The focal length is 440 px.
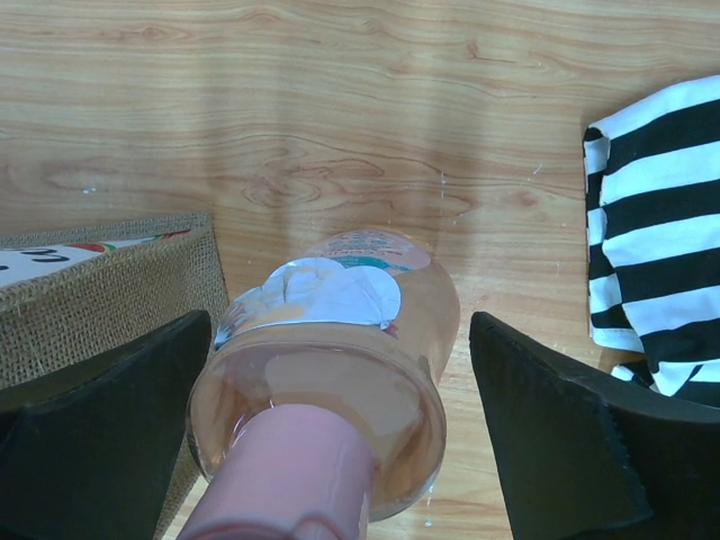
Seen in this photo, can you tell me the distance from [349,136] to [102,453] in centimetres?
19.5

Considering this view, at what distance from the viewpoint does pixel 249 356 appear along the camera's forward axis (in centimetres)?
10.0

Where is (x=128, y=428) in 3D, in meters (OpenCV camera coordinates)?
(-0.052, 0.037, 0.099)

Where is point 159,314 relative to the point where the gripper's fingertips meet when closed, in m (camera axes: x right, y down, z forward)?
(-0.089, 0.003, 0.062)

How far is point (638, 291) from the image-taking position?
0.744ft

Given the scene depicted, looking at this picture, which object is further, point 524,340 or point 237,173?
point 237,173

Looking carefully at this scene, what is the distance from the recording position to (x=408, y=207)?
248 mm

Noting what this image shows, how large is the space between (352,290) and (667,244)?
20.4 centimetres

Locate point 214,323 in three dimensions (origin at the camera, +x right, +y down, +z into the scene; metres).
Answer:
(-0.086, 0.034, 0.264)

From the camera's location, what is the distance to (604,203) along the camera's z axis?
0.750 feet

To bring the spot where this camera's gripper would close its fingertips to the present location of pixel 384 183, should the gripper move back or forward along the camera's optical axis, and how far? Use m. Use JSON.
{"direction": "forward", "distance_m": 0.097}

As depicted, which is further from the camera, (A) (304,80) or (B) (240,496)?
(A) (304,80)

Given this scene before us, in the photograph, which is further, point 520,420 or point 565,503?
point 520,420

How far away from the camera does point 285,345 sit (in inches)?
3.80

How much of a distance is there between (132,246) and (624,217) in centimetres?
24.7

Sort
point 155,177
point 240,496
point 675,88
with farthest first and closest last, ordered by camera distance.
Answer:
point 155,177 → point 675,88 → point 240,496

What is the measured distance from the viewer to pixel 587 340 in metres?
0.26

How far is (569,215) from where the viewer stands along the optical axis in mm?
239

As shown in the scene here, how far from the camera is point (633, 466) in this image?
62mm

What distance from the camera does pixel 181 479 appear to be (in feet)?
0.71

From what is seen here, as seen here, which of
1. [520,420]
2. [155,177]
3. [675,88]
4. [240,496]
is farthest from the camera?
[155,177]

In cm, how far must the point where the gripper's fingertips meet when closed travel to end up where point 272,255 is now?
12.5

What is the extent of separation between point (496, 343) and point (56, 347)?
14.8 cm

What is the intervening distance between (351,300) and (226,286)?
0.599ft

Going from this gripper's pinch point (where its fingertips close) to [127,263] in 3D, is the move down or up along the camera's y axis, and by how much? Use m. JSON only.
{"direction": "up", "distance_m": 0.021}

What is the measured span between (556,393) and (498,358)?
3.5 centimetres

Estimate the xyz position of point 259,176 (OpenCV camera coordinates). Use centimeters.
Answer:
(-5.6, -5.3, 25.3)
